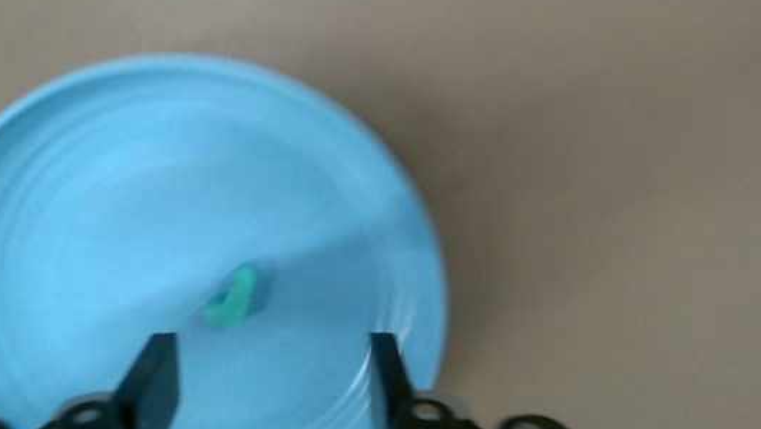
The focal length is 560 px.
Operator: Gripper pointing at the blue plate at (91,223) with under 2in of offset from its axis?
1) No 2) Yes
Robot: 1
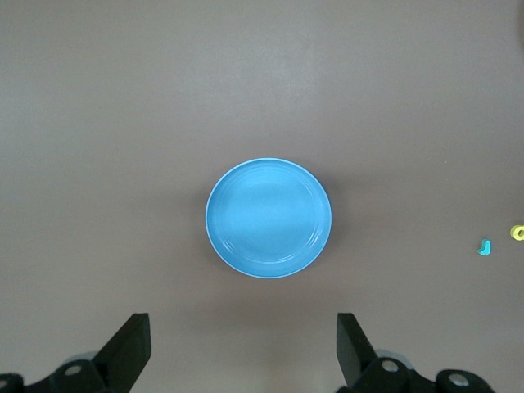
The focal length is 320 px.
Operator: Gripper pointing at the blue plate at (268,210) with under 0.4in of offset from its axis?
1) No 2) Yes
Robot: 1
